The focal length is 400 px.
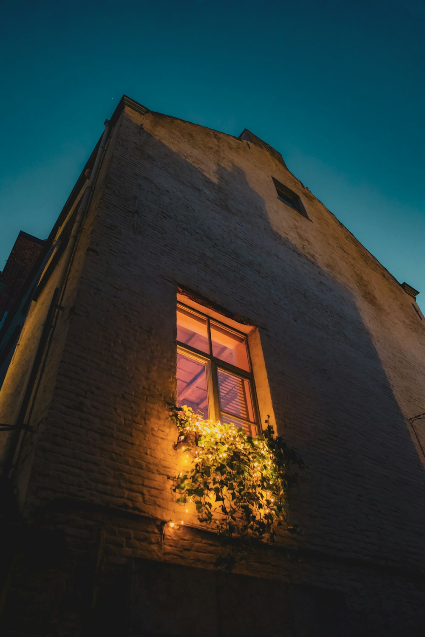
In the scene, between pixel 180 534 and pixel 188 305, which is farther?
pixel 188 305

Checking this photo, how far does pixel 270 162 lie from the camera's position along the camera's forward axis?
11.9 m

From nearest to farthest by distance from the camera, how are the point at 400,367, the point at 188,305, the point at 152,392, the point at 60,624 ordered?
the point at 60,624, the point at 152,392, the point at 188,305, the point at 400,367

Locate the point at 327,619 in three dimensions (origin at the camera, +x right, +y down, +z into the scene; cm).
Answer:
(107, 282, 374)

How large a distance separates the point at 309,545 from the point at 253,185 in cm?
806

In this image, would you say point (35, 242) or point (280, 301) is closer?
point (280, 301)

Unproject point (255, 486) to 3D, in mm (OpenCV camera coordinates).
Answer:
(450, 1759, 4176)

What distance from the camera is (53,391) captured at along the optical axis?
11.9 ft

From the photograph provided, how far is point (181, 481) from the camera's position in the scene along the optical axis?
12.5ft

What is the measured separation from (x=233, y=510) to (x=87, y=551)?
4.81 ft

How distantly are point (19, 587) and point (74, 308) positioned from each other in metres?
2.53

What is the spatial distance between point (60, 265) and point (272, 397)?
3861 millimetres

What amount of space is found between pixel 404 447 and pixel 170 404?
15.7 ft

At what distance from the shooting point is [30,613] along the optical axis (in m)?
2.54

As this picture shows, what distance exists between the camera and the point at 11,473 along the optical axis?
3500 millimetres

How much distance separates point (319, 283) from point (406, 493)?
4525mm

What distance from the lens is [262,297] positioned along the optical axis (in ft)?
22.9

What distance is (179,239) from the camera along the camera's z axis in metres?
6.42

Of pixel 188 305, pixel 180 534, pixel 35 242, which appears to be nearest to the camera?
pixel 180 534

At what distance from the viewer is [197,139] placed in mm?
9453

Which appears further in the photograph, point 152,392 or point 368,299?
point 368,299

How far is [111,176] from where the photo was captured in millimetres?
6371

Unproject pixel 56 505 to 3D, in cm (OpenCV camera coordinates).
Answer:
(-118, 142, 304)
